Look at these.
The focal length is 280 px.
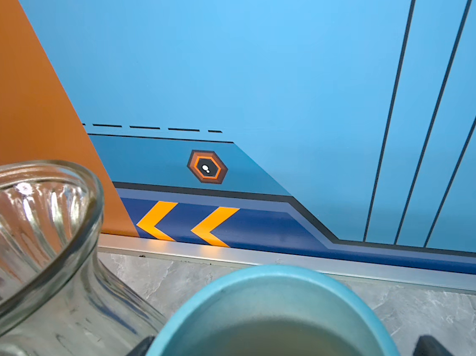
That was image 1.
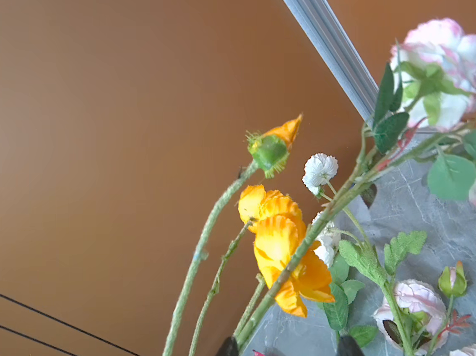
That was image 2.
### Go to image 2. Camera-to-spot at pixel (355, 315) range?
The spot at pixel (355, 315) has a depth from the camera of 14.1in.

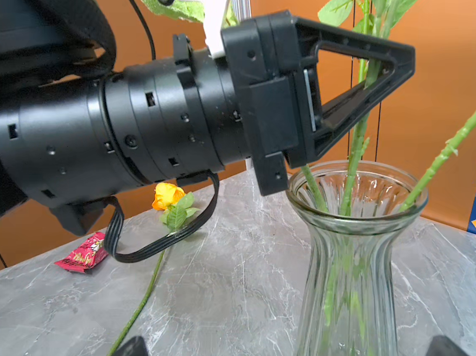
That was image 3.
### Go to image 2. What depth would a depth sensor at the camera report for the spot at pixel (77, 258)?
The spot at pixel (77, 258) lies at roughly 18.2in from the camera.

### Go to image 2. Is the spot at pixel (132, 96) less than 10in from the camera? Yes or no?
no

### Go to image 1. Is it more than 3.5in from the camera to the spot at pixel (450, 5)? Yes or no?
yes

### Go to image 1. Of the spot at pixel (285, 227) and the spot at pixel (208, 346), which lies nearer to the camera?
Checking the spot at pixel (285, 227) against the spot at pixel (208, 346), the one with less depth is the spot at pixel (208, 346).

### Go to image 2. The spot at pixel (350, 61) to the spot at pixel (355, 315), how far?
From the spot at pixel (350, 61) to the spot at pixel (355, 315) it is 16.9in.

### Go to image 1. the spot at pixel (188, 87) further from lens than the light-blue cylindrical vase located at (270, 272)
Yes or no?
yes

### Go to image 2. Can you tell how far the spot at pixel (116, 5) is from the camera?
From the lens, the spot at pixel (116, 5) is about 17.1in away.

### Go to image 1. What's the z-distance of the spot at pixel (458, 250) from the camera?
Seen from the camera, the spot at pixel (458, 250) lies at a depth of 11.7in.

